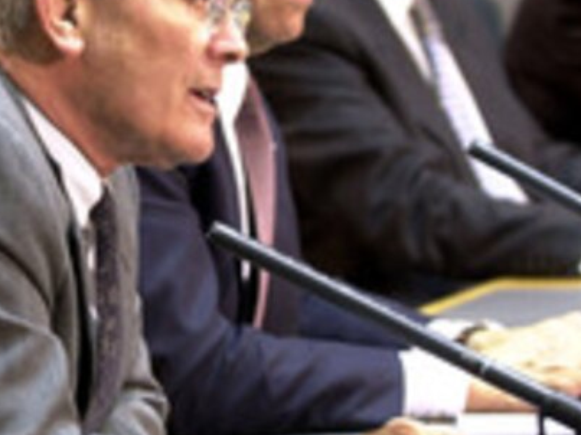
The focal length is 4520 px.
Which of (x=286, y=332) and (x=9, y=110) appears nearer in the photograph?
(x=9, y=110)

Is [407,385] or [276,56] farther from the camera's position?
[276,56]

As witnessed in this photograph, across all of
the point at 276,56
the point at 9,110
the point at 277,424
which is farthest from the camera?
the point at 276,56

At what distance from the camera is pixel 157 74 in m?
4.17

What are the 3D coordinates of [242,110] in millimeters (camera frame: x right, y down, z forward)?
(-59, -134, 5628)

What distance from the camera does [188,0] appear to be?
4176mm

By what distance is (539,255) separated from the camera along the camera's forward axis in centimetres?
675

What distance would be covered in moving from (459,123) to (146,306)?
262 cm

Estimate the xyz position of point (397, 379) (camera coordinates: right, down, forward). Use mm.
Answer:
(116, 176, 4923)

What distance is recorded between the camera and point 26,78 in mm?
4146

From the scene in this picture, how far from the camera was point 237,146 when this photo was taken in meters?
5.47

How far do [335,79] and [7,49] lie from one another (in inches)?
109

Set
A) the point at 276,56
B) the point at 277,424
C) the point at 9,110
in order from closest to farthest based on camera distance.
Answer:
1. the point at 9,110
2. the point at 277,424
3. the point at 276,56

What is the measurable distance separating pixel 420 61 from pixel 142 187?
2.24 m

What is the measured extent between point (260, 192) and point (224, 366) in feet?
2.51

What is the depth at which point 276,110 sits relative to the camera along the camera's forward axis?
6934mm

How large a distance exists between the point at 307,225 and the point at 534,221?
19.0 inches

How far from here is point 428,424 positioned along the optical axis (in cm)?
481

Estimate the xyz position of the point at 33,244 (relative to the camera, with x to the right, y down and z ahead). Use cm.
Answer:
(-22, 2, 386)

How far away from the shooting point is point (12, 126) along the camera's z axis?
3.92 metres

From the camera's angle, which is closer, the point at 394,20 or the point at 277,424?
the point at 277,424

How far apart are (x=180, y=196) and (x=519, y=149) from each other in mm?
2599

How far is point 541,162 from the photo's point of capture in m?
7.91
